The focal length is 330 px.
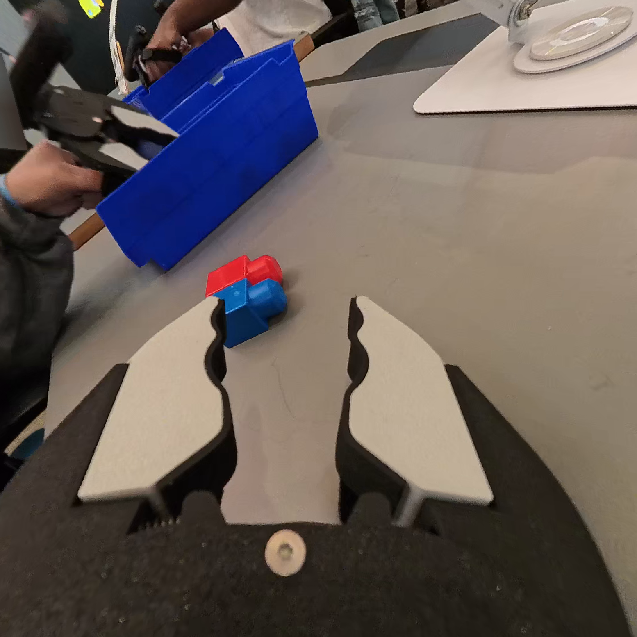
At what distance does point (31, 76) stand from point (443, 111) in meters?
0.369

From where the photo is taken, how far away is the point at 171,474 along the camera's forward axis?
61 mm

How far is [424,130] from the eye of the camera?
1.081ft

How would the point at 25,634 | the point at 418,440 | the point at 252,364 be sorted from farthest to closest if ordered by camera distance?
the point at 252,364 → the point at 418,440 → the point at 25,634

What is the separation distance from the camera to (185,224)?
377 millimetres

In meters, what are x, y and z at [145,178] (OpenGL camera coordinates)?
(-0.180, 0.143, -0.328)

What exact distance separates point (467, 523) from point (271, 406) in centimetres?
15.5

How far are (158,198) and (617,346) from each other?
0.384 metres

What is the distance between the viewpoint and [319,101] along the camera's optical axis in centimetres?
52.8

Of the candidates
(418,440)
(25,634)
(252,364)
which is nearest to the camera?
(25,634)

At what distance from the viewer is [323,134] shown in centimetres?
43.6

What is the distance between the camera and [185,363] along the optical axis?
0.087m

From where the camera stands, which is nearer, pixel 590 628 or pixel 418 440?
pixel 590 628

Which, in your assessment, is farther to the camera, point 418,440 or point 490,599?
point 418,440

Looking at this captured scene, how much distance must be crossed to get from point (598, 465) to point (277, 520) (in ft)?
0.433

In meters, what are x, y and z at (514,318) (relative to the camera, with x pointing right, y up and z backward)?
(0.096, 0.000, -0.175)

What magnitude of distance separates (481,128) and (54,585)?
1.169 ft

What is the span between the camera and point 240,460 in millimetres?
187

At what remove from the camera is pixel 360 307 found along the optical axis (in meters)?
0.118

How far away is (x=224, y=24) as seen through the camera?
42.30 inches

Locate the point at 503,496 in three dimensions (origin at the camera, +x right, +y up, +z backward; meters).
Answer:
(0.033, -0.033, -0.064)

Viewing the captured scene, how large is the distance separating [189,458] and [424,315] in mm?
161
